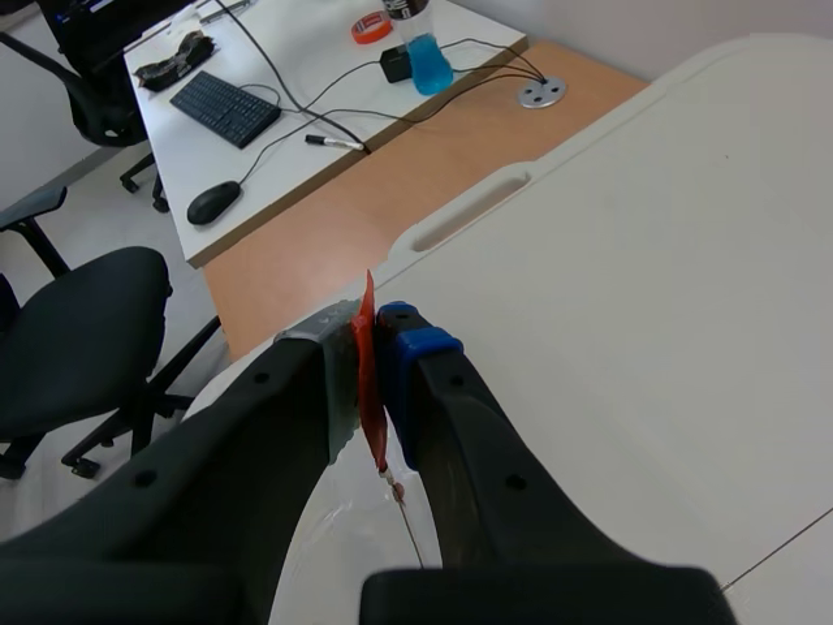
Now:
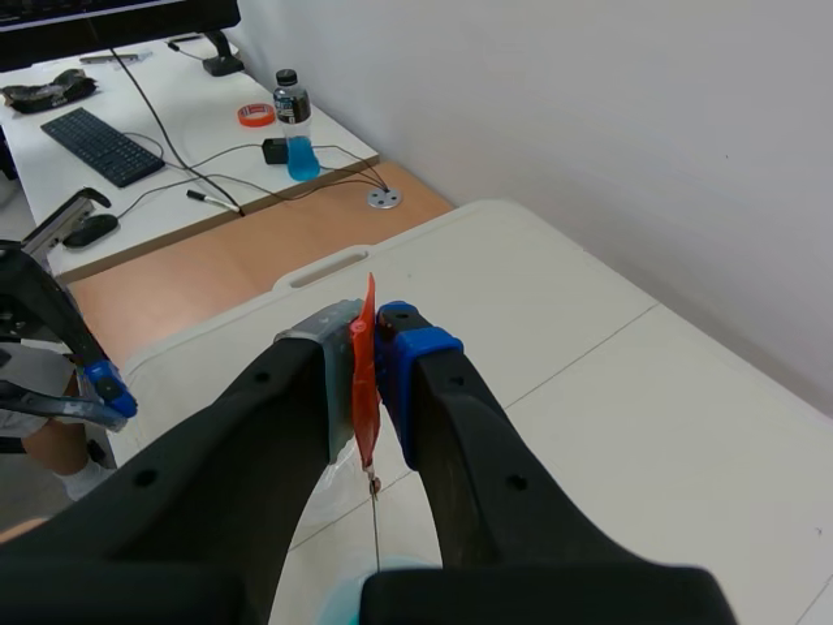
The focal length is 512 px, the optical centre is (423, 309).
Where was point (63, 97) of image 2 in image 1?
[186, 64]
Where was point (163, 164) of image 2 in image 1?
[279, 112]
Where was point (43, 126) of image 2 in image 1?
[172, 100]
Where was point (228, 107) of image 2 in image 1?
[341, 27]
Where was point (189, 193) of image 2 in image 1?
[308, 138]
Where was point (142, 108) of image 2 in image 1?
[255, 55]
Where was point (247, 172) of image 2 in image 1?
[368, 98]
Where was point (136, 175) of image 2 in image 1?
[254, 130]
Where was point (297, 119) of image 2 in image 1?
[413, 11]
